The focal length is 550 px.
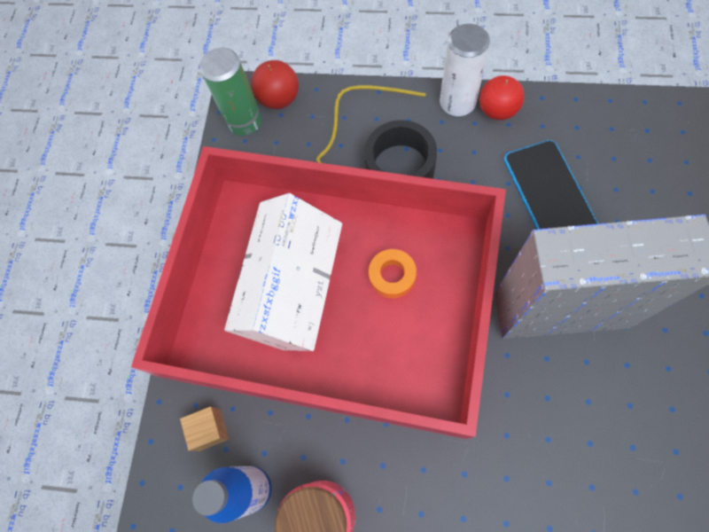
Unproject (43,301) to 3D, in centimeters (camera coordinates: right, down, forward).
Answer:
(-89.1, 10.0, 156.9)

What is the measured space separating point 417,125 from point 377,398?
0.370 metres

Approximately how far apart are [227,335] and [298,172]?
0.235m

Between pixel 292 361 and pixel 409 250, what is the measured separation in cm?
21.3

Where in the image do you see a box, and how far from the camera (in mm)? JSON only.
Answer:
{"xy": [602, 275], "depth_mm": 497}

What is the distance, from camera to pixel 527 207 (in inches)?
29.36

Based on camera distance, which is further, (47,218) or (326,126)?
(47,218)

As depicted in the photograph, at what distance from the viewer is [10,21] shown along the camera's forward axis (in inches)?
76.14

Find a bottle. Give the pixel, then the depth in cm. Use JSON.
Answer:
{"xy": [232, 493], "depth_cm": 53.2}

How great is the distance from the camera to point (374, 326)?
27.92 inches

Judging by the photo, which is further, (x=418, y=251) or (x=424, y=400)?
(x=418, y=251)

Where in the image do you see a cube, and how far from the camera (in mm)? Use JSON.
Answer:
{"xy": [204, 429], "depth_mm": 646}

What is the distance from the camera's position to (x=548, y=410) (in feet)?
2.176

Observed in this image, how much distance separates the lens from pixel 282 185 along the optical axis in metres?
0.776

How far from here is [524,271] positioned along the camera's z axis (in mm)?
561

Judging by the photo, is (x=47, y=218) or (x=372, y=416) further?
(x=47, y=218)

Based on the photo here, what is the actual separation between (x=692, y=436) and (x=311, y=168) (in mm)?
562

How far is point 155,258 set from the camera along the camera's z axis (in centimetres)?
159.0

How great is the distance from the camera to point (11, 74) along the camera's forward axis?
6.086 ft

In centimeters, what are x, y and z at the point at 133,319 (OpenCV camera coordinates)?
(-61.9, 15.0, 153.2)
